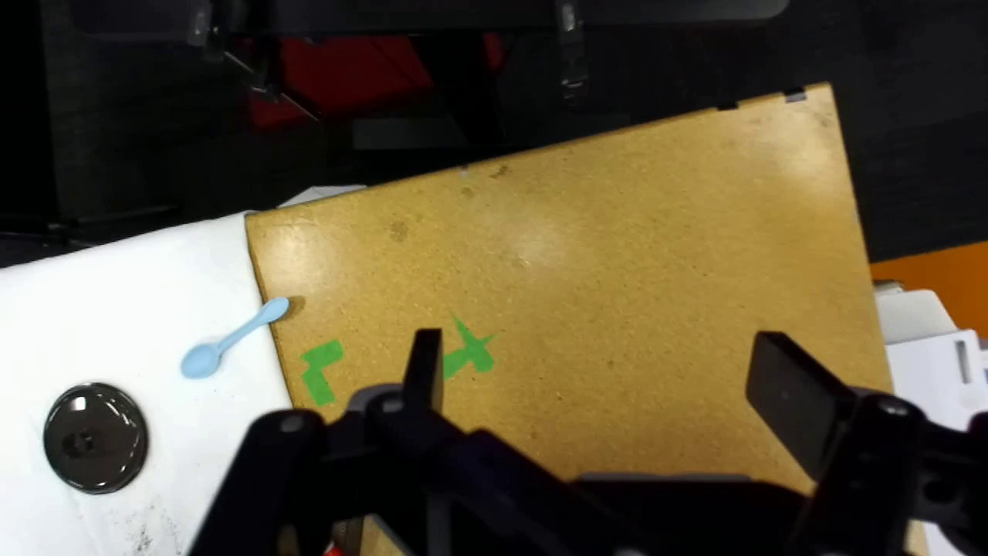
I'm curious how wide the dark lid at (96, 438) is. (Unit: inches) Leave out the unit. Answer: 4.4
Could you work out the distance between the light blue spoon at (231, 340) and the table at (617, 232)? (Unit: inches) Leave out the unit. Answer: 16.2
